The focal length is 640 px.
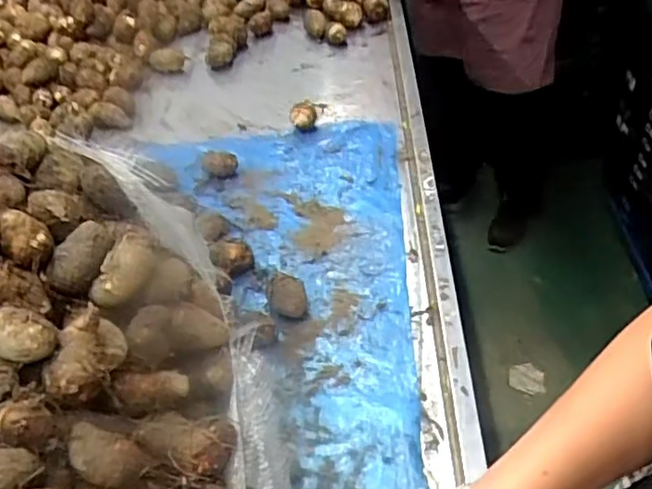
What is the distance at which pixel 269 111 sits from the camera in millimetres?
954

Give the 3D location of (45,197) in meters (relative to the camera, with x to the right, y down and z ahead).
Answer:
(-0.214, -0.034, 0.493)

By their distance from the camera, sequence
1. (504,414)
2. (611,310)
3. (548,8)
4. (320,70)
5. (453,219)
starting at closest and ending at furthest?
(320,70) → (548,8) → (504,414) → (611,310) → (453,219)

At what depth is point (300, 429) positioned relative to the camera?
59.1 cm

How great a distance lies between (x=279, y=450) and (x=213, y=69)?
717 millimetres

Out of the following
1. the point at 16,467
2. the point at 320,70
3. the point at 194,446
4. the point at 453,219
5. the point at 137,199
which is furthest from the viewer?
the point at 453,219

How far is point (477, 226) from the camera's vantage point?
69.39 inches

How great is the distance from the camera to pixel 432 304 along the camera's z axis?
0.68 m

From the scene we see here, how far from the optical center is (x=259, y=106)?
3.146 feet

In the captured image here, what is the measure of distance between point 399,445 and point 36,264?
1.122 ft

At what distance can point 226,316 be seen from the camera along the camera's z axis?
538 mm

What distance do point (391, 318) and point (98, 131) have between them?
55.8 cm

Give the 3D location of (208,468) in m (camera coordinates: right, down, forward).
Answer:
(-0.083, 0.158, 0.436)

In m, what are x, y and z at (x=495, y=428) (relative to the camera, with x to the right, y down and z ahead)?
(0.377, 0.409, 1.374)

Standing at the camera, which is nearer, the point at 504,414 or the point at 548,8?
the point at 548,8

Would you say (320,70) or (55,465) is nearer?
(55,465)

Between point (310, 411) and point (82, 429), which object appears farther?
point (310, 411)

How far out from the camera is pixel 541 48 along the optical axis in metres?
1.28

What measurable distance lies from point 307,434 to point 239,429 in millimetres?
112

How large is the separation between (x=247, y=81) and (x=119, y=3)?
0.32 meters

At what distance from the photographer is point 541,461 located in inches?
15.65

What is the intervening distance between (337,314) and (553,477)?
331 millimetres

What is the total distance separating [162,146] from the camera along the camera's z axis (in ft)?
3.06
